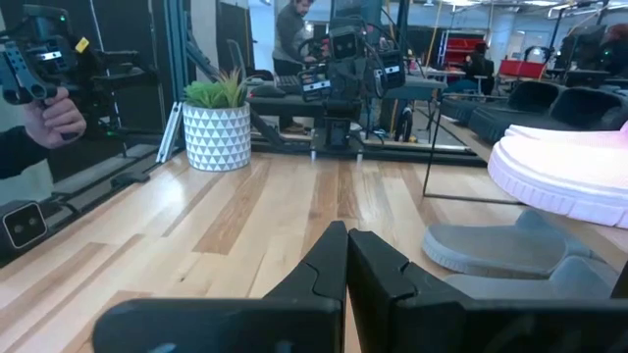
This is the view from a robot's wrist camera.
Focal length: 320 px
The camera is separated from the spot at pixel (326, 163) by 714mm.
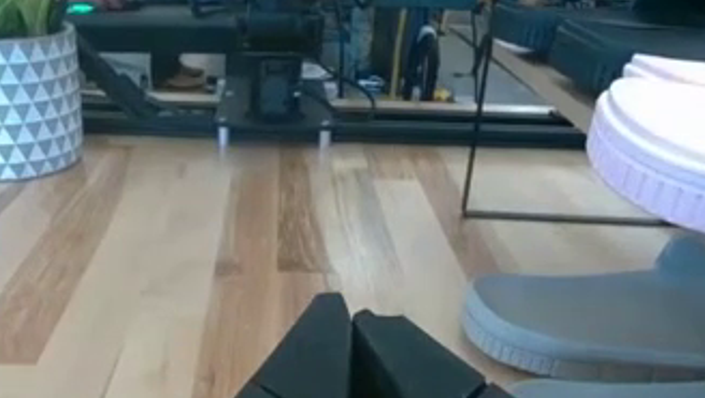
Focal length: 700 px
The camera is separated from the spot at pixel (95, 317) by 410mm.
